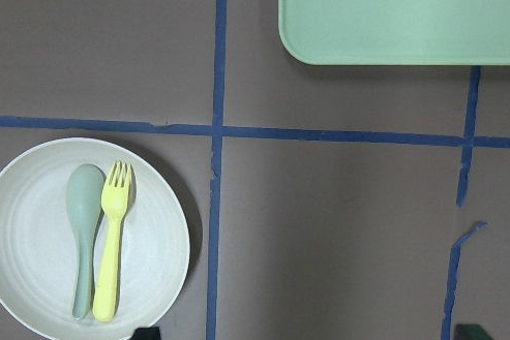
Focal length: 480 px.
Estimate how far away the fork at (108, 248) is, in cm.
46.2
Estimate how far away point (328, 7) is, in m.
0.44
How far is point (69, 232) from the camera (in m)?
0.47
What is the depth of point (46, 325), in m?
0.47
